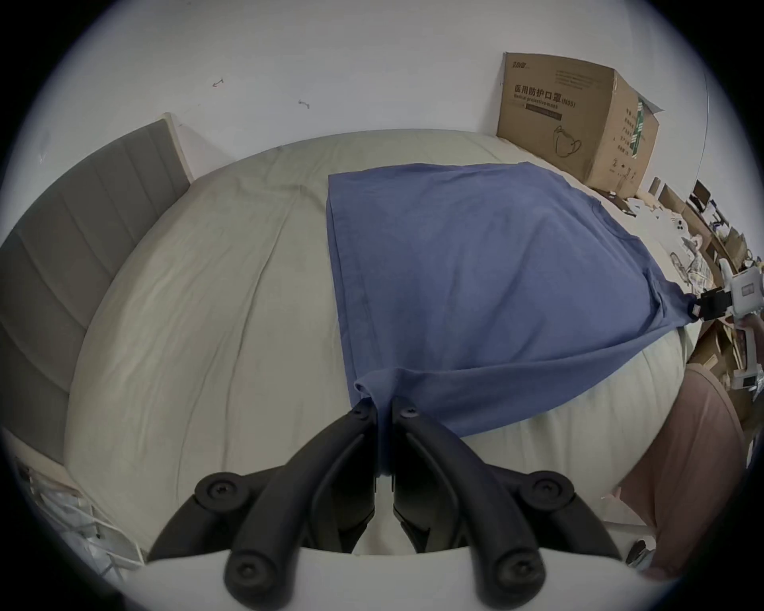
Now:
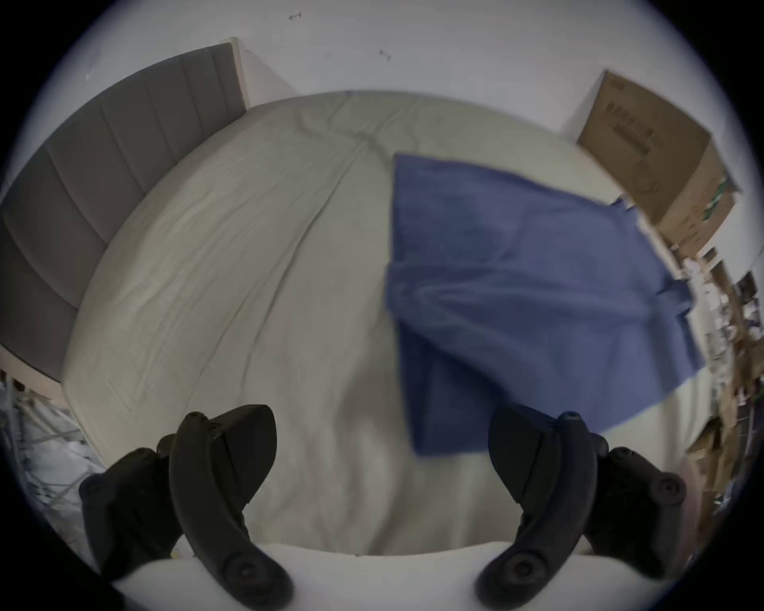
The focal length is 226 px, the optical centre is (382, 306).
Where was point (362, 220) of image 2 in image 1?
[305, 258]
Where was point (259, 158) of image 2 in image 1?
[211, 227]
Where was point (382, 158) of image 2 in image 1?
[315, 201]
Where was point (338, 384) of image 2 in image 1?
[311, 387]
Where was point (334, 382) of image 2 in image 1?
[307, 386]
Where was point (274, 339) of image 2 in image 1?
[253, 366]
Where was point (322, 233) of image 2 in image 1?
[275, 276]
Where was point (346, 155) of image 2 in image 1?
[283, 208]
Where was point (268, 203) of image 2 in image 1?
[226, 263]
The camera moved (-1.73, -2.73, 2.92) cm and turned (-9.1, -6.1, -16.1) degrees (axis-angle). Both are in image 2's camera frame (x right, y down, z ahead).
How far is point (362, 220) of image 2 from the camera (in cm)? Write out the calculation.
Same point in image 1: (305, 258)
Lens distortion: small
Without the rotation = (305, 258) rotated by (9.1, 6.1, 16.1) degrees = (349, 204)
Shift in y = 204 - 220 = -16 px
Pixels from centre = 204 - 306 = -102 px
Depth = (focal length * move down - pixels from centre * move ahead) / shift = (226 * (-2.73) - (-102) * 2.92) / (-16) = (-616.98 - (-297.84)) / (-16) = -319.14 / (-16) = 19.9 cm
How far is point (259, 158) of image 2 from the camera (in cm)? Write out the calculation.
Same point in image 1: (211, 227)
Lens distortion: too large to triangulate
Estimated depth ~ 26.3 cm
